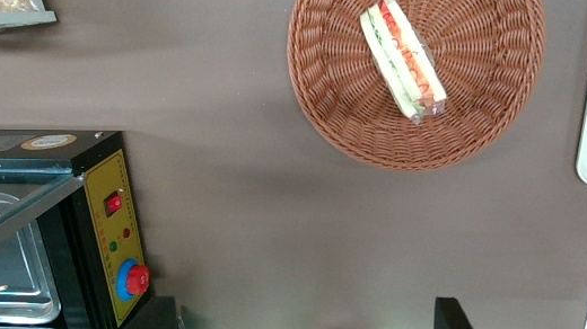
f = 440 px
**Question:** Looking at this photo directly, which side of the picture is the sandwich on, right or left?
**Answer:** Right.

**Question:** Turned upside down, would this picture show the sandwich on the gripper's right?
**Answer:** No.

